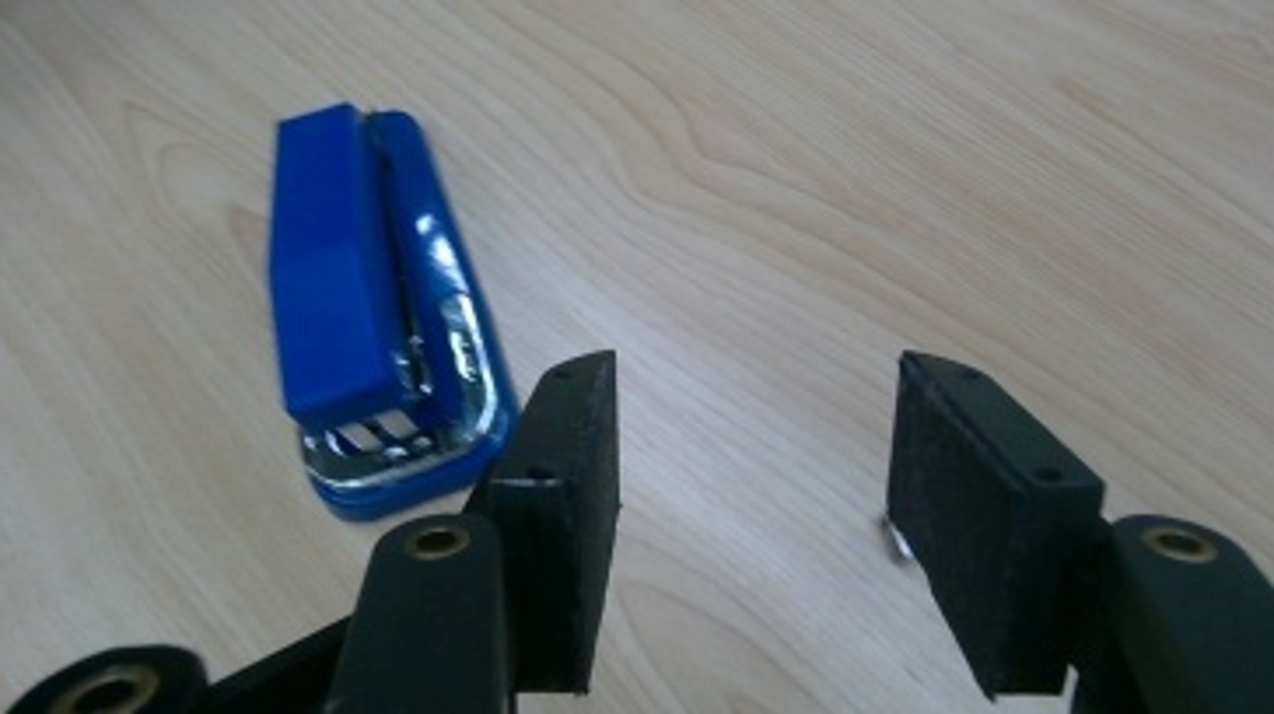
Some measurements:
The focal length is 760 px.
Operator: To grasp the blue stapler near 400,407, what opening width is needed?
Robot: 2.2 in
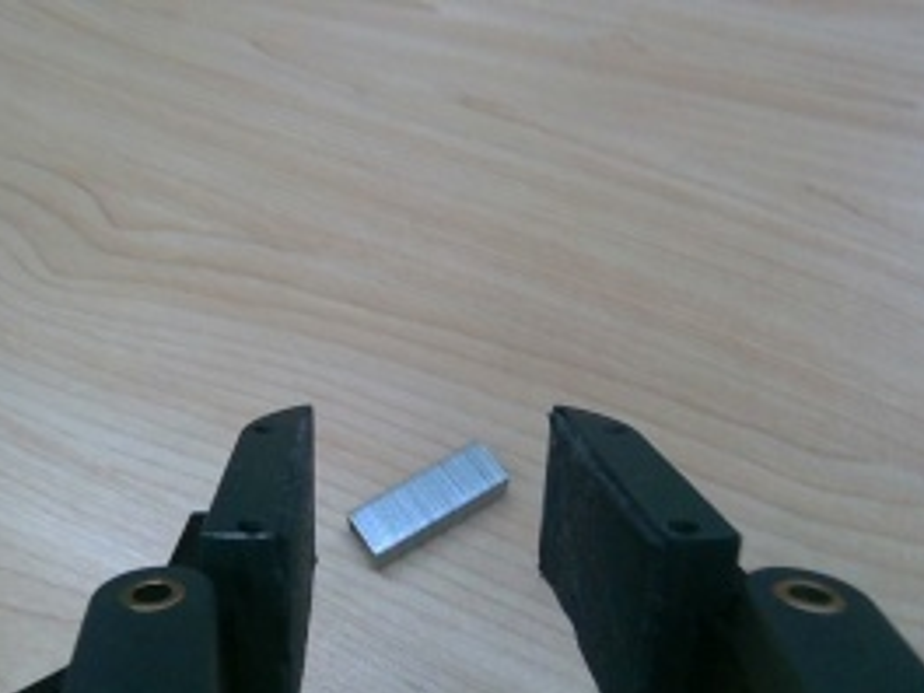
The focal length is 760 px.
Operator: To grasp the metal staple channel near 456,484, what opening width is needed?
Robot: 0.5 in
